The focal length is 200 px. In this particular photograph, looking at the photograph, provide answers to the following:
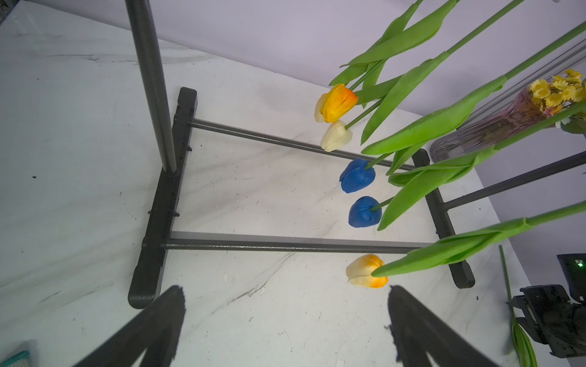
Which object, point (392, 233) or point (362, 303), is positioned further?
point (392, 233)

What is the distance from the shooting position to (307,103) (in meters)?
0.49

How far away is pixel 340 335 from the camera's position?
310mm

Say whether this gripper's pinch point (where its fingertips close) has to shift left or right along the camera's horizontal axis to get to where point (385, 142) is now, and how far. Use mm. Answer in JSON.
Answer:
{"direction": "right", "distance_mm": 97}

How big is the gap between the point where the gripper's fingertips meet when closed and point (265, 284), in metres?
0.23

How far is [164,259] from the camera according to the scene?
0.874 feet

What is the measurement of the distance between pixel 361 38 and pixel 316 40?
4.03 inches

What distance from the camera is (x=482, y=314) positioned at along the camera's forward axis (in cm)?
42.8

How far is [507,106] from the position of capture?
460 mm

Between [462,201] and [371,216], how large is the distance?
33.9 centimetres

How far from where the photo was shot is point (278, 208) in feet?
1.17

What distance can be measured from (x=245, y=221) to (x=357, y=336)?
24.1cm

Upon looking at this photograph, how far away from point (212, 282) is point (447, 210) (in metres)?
0.52

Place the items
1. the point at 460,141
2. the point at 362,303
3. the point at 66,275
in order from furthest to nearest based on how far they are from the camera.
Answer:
the point at 460,141
the point at 362,303
the point at 66,275

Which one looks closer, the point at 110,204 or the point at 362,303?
the point at 110,204

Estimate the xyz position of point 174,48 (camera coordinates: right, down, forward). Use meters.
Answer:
(-0.227, -0.249, 0.412)

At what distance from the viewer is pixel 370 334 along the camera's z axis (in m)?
0.33

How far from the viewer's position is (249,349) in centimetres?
26.2

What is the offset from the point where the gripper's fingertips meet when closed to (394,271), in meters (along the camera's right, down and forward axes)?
(0.101, 0.030, 0.100)

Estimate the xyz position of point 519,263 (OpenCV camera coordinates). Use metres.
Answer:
(0.618, 0.205, 0.548)

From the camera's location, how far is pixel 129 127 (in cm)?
31.9

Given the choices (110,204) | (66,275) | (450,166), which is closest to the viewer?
(450,166)

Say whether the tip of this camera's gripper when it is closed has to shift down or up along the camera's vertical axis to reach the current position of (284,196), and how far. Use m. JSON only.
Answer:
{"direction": "up", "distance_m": 0.024}

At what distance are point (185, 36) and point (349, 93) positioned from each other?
1.298 ft

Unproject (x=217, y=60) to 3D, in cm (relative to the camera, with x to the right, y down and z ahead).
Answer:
(-15.1, -24.2, 44.1)

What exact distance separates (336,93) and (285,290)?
0.865 feet
